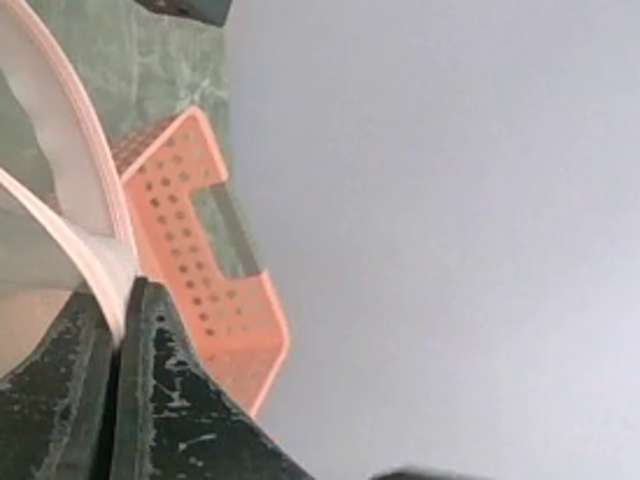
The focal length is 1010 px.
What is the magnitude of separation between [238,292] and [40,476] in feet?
2.333

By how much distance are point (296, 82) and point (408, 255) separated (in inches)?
7.83

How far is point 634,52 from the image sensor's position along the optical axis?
834 millimetres

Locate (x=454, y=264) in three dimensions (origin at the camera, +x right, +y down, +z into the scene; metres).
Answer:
(0.109, 0.019, 0.863)

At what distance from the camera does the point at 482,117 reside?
87.3cm

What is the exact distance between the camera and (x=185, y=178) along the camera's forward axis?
2.442 ft

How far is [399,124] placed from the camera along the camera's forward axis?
90.2cm

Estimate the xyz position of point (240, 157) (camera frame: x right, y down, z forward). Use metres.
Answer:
(-0.078, -0.079, 0.959)

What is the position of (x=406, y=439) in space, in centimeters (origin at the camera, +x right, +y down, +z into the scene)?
(6.7, 16.3, 85.7)

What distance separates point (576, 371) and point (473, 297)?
0.097m

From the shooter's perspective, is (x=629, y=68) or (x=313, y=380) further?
(x=313, y=380)

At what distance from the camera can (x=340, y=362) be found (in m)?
0.889

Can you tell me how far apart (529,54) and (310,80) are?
0.650 feet

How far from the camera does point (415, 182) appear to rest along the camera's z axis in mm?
887

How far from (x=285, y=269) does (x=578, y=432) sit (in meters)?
0.281

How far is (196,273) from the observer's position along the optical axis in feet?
2.572

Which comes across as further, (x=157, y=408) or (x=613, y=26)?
(x=613, y=26)

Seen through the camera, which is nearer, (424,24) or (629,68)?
(629,68)

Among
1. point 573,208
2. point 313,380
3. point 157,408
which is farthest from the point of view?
point 313,380

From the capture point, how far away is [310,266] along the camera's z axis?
0.913 m

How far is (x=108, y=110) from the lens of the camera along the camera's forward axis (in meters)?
0.761

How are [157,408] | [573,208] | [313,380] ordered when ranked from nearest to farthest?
[157,408]
[573,208]
[313,380]

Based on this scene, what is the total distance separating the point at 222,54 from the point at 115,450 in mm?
907
